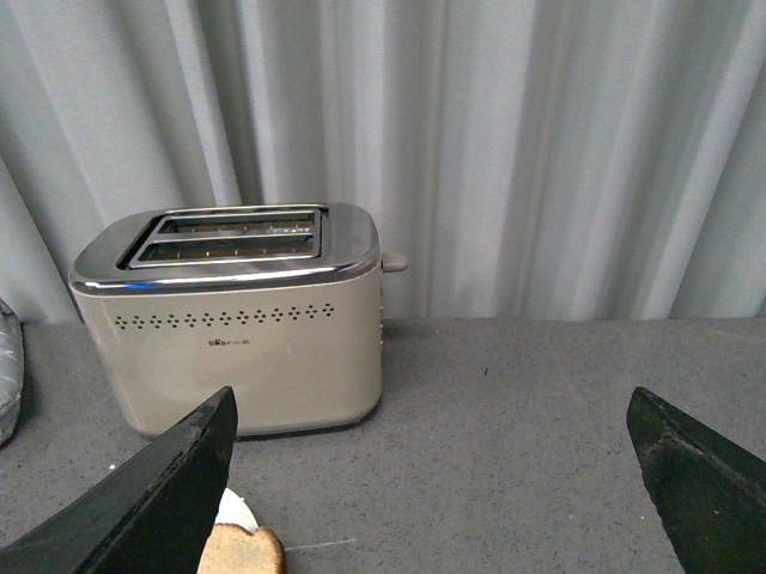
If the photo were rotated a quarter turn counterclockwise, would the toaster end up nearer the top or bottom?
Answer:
Bottom
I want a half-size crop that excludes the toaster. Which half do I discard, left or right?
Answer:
Left
